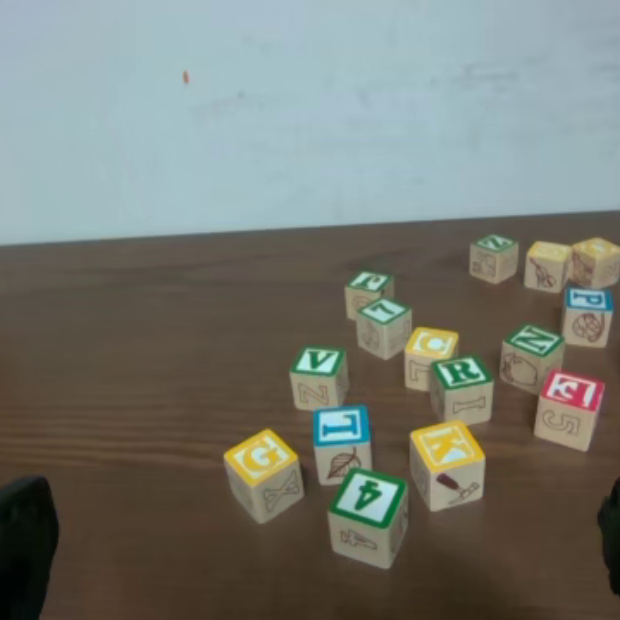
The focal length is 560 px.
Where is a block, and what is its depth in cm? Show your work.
Pixel: (260, 462)
Opposite edges: (243, 442), (286, 507)
Apparent span = √((286 - 243)² + (507 - 442)²) = 78 px
Real span ≈ 4.0 cm
Distance from the camera = focal length · real span / apparent span = 560 · 4.0 / 78 = 28.7 cm
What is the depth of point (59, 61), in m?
0.559
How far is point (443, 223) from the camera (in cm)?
59.8
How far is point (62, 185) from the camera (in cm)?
62.7
